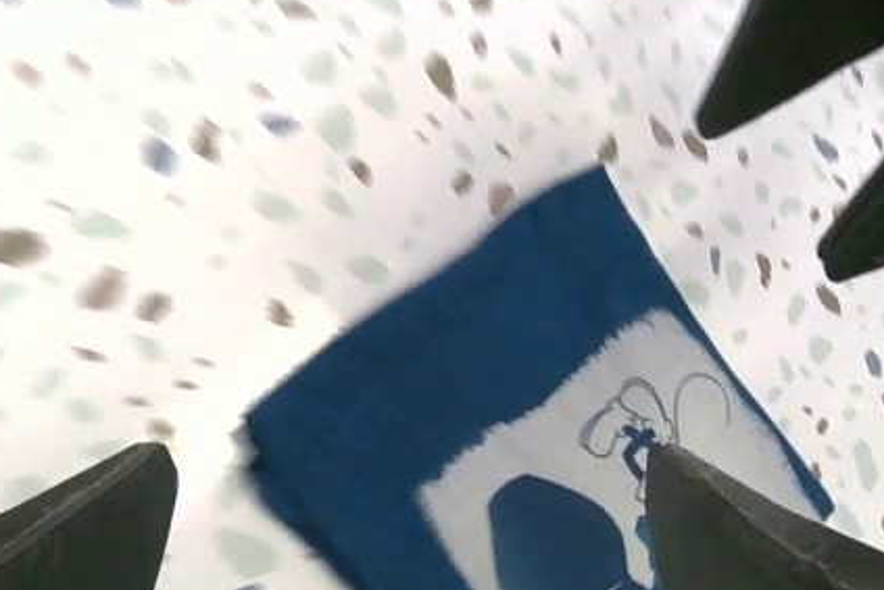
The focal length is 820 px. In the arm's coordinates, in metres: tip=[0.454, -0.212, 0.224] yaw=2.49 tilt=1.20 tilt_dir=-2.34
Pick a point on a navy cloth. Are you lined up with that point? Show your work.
Navy cloth: pixel (476, 347)
Spot straight below the gripper: (277, 545)
Offset right in the image: about 0.078 m
Offset up in the image: about 0.086 m
Image right, in the arm's axes = (cos(yaw), sin(yaw)) = (cos(2.49), sin(2.49)) = (-0.795, 0.606)
Image up, in the arm's axes = (-sin(yaw), cos(yaw)) = (-0.606, -0.795)
Move = offset right * image right + offset up * image up = 0.078 * (-0.795, 0.606) + 0.086 * (-0.606, -0.795) = (-0.114, -0.021) m
Target = tip + move = (0.454, -0.212) + (-0.114, -0.021) = (0.340, -0.233) m
Length of the move = sqrt((-0.114)^2 + (-0.021)^2) = 0.116 m
Lined up (within 0.02 m)? 0.116 >= 0.02, so no
